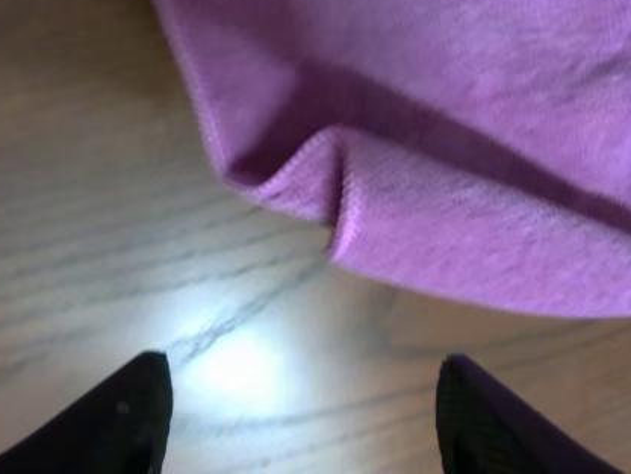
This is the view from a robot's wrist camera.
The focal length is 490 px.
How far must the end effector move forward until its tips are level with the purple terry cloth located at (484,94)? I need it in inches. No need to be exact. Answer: 4
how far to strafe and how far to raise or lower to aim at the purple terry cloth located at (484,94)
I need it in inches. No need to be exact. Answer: 3 to the right; 1 up
